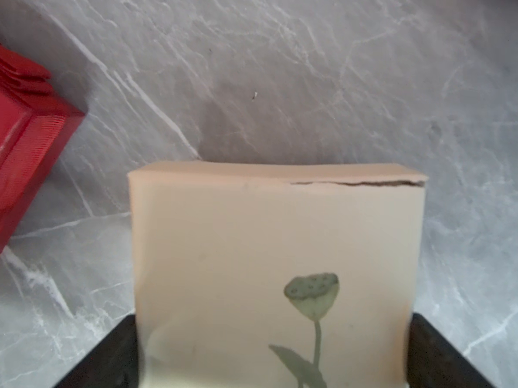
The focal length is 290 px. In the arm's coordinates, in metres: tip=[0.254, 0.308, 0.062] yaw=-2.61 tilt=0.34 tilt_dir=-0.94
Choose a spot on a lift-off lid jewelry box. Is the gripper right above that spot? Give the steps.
Lift-off lid jewelry box: pixel (272, 253)
Spot straight below the gripper: (275, 330)
Offset right in the image ≈ -0.001 m
Offset up in the image ≈ 0.026 m
Image right, in the arm's axes = (cos(yaw), sin(yaw)) = (cos(-2.61), sin(-2.61)) = (-0.862, -0.507)
Image up, in the arm's axes = (-sin(yaw), cos(yaw)) = (0.507, -0.862)
Move = offset right × image right + offset up × image up = -0.001 × (-0.862, -0.507) + 0.026 × (0.507, -0.862) = (0.014, -0.022) m
Goal = tip + move = (0.254, 0.308) + (0.014, -0.022) = (0.268, 0.286) m
Distance to move = √(0.014² + (-0.022)²) = 0.026 m
Lined up (within 0.02 m)? 0.026 ≥ 0.02, so no
